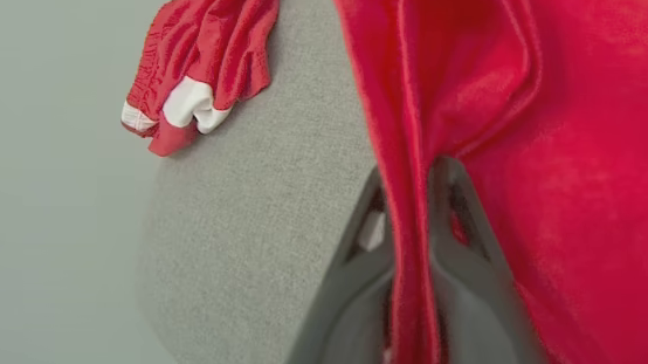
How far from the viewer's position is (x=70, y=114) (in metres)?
0.803

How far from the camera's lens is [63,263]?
0.835 meters

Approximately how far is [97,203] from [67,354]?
21.1cm

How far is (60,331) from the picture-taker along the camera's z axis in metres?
0.849

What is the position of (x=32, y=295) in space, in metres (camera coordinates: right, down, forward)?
(-0.379, 0.147, 0.821)

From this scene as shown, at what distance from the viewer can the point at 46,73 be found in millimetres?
777

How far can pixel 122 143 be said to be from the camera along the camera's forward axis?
33.11 inches

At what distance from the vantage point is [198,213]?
16.73 inches

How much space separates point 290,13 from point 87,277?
586 mm

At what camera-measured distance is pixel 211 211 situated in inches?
16.06

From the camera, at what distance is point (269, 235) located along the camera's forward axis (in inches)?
13.46

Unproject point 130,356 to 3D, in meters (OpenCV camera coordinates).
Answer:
(-0.279, 0.253, 0.909)

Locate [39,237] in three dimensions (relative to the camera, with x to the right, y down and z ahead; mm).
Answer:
(-369, 70, 811)

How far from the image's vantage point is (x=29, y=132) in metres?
0.781
